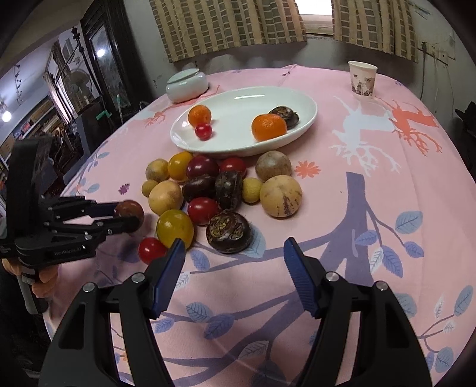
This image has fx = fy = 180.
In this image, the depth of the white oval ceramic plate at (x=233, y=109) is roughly 35.2 centimetres.
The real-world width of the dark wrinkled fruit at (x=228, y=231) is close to 4.0 centimetres.
